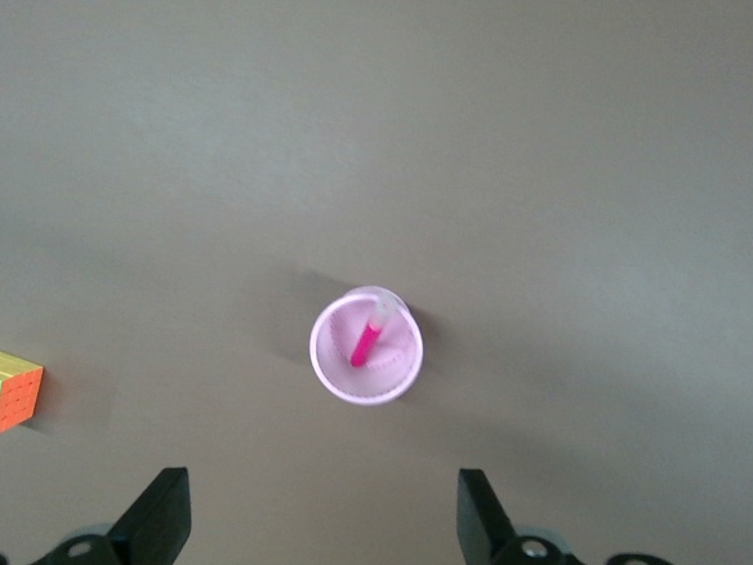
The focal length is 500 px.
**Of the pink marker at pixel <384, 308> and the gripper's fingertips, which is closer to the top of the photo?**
The pink marker at pixel <384, 308>

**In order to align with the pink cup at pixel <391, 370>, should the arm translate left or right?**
Right

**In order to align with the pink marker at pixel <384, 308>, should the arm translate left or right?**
Right

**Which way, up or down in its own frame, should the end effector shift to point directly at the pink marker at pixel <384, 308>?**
Up

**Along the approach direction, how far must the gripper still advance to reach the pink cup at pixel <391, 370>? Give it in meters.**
0.297 meters

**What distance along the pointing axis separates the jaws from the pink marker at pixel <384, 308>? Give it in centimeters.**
22.2 centimeters

